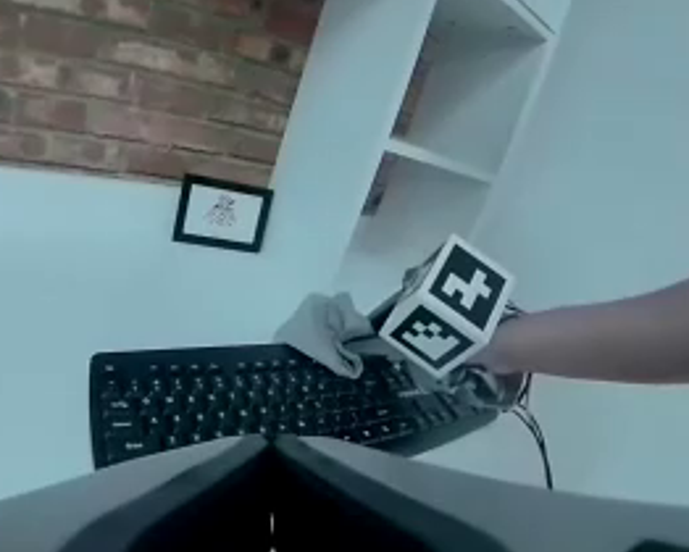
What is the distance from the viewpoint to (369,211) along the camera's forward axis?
89.4 centimetres

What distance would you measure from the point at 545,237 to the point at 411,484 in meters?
0.96

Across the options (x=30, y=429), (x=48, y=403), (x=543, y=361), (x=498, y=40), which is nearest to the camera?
(x=30, y=429)

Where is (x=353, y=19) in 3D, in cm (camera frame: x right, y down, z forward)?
(2.5, -36.0, 50.1)

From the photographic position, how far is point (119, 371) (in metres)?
0.30

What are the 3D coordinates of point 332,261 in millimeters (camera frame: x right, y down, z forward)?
(-16, -20, 544)

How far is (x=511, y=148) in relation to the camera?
0.64m

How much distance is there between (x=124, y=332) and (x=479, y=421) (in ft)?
1.38

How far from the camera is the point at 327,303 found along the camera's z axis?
46.8cm

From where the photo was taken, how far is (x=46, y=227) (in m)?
0.47

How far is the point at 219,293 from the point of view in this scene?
516 mm

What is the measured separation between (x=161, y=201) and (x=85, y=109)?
0.20 meters

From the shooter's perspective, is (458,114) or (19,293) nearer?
(19,293)

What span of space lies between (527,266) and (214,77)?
2.667 feet

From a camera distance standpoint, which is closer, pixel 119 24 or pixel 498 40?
pixel 119 24

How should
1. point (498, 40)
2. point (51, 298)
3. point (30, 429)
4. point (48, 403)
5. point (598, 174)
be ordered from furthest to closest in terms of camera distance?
point (598, 174), point (498, 40), point (51, 298), point (48, 403), point (30, 429)

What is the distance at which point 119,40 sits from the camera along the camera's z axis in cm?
47.7

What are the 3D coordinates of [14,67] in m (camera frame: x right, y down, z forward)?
(-0.470, -0.305, 0.405)

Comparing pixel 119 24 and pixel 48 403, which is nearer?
pixel 48 403

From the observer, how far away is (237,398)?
34.0 cm

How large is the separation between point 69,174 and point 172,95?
215 mm

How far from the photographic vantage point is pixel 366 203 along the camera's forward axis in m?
0.91

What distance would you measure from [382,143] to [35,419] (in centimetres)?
46.4
